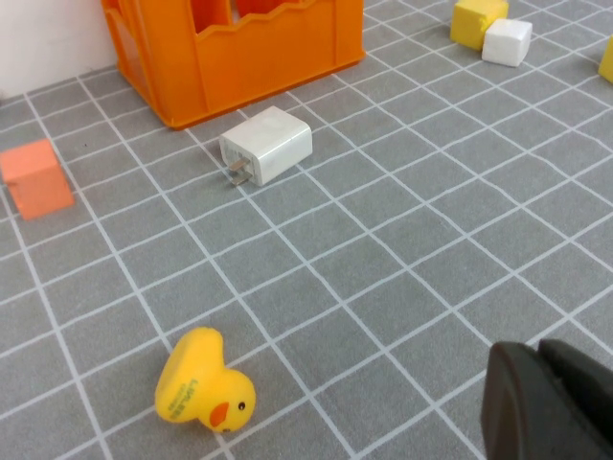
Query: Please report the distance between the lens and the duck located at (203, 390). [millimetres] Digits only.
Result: 263
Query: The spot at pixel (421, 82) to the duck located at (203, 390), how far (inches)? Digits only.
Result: 14.4
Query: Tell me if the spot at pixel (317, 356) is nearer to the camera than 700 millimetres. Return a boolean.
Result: True
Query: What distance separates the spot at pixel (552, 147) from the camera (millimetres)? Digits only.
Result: 440
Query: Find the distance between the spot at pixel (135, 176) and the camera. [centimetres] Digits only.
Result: 44.3
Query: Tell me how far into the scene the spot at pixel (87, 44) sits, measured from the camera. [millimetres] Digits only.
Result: 556
